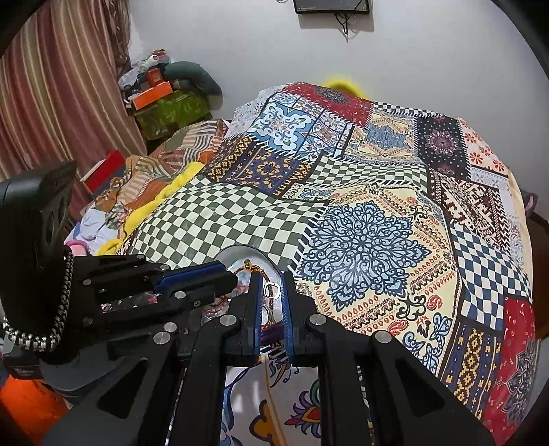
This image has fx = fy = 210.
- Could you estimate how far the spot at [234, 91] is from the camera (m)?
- about 1.324 m
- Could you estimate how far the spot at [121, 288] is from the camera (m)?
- about 0.120 m
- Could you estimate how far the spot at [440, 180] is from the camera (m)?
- about 0.262 m
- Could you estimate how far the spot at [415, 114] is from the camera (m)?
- about 0.448 m
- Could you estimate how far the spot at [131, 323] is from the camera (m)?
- about 0.088 m
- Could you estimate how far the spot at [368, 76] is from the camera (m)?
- about 0.869 m
